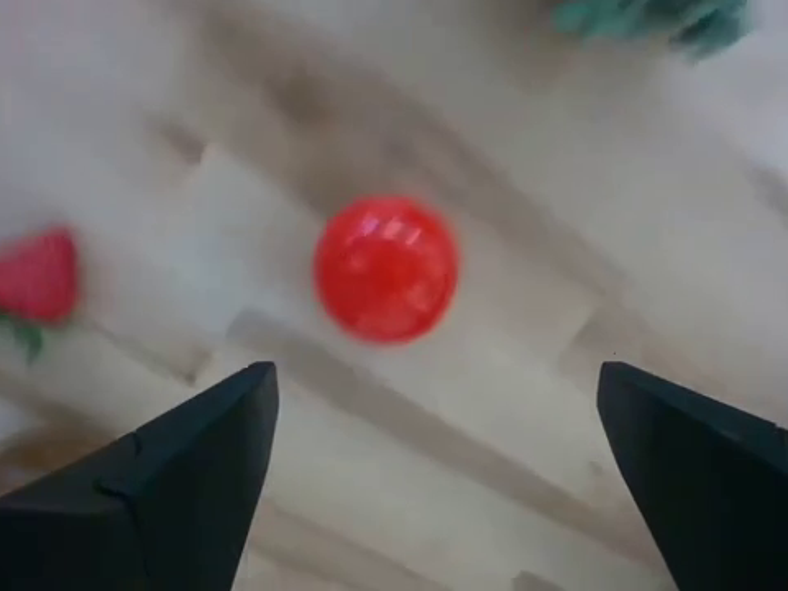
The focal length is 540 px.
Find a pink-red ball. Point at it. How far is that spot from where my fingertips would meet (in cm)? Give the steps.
Where the fingertips would meet: at (455, 387), depth ≈ 10.9 cm
Pink-red ball: at (384, 268), depth ≈ 17.8 cm
Ahead = object depth - fingertip depth = 17.8 - 10.9 = 6.9 cm
Right of the fingertips ≈ -1.7 cm
Down from the fingertips ≈ -2.8 cm
Distance = √(ahead² + right² + down²) = √(6.9² + (-1.7)² + (-2.8)²) = 7.6 cm
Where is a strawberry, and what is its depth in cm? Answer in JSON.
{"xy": [28, 274], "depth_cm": 18.1}
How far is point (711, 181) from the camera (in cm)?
23.2
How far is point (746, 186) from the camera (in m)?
0.235
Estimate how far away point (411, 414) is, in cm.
23.7
